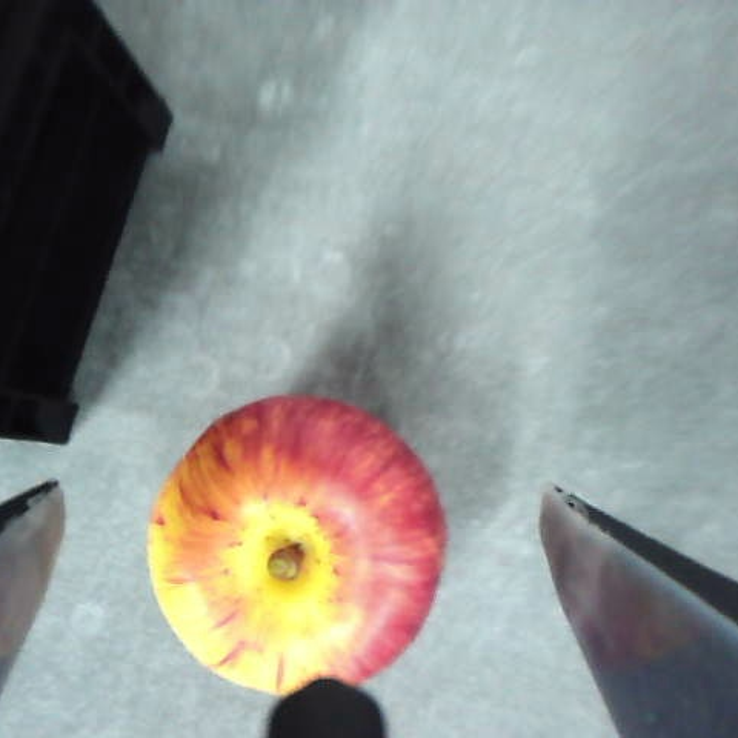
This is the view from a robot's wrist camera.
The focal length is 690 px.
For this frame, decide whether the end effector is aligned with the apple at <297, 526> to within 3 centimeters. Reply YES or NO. YES
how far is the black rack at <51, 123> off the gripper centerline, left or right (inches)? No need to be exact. About 3 inches left, I think.
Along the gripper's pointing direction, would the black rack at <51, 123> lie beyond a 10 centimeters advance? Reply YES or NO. NO
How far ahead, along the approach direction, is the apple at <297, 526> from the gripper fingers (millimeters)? 14 millimeters from the fingertips.
